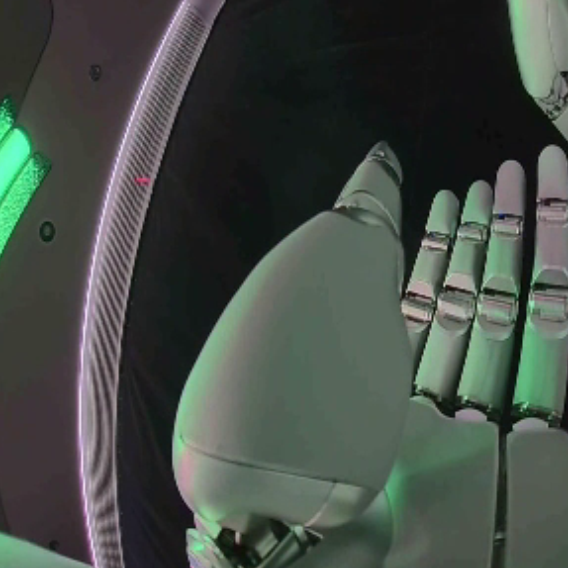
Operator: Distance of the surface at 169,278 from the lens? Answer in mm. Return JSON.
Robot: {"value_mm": 974}
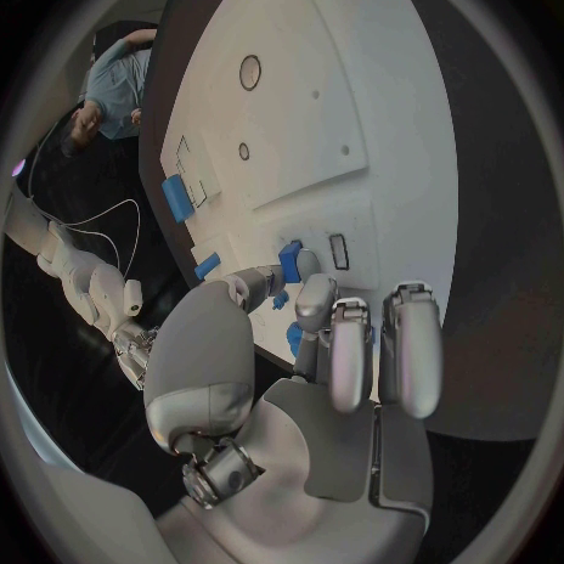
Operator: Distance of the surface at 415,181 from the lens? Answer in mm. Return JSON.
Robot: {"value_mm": 66}
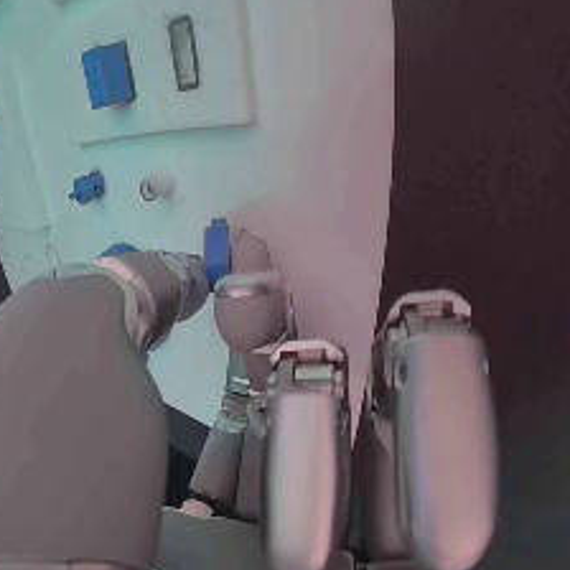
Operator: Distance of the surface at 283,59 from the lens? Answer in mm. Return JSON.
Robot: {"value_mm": 120}
